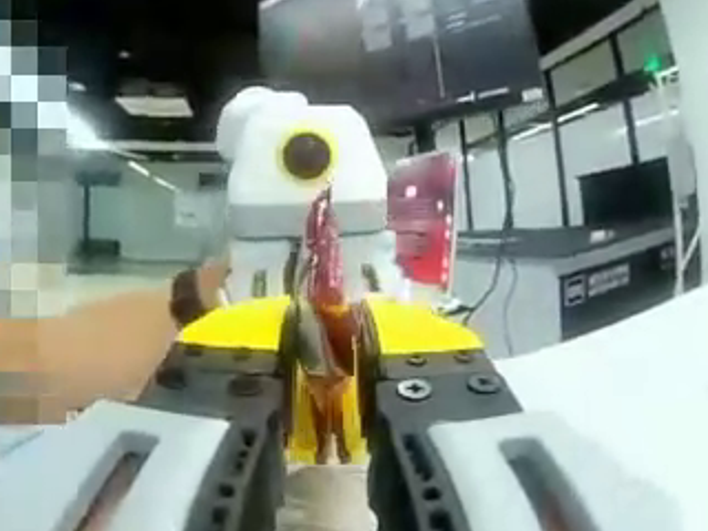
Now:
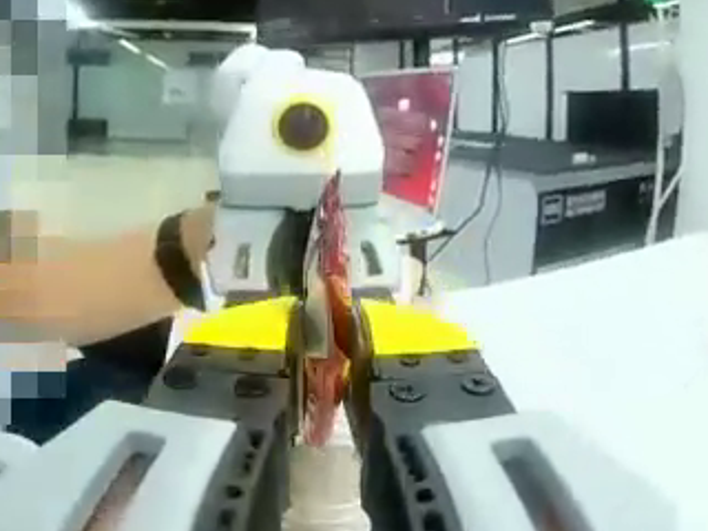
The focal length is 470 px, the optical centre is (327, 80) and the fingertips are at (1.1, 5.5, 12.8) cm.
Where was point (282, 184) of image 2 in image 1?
[289, 213]
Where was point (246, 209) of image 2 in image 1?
[259, 240]
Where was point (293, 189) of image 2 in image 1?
[295, 217]
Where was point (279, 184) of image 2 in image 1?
[287, 213]
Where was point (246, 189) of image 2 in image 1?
[257, 220]
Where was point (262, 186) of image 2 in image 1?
[271, 216]
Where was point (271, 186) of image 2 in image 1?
[279, 216]
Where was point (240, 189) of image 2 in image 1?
[250, 220]
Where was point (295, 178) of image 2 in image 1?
[301, 206]
